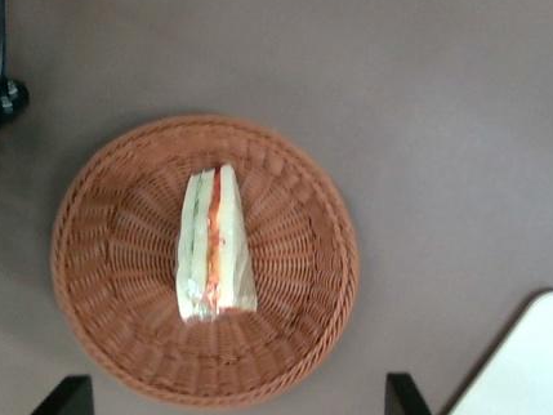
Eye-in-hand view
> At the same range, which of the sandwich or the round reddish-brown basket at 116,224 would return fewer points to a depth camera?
the sandwich
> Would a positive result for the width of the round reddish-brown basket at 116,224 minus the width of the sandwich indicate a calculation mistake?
no
